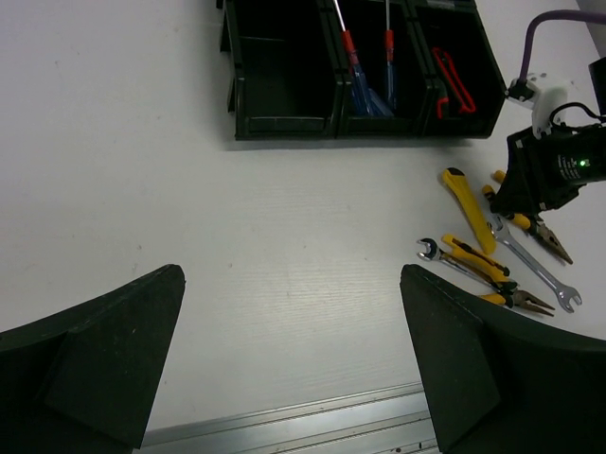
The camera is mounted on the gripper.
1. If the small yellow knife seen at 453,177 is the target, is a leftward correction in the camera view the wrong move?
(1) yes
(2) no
(1)
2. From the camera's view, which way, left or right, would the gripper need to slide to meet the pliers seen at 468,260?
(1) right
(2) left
(1)
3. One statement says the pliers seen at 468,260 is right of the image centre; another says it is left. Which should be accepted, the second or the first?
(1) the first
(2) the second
(1)
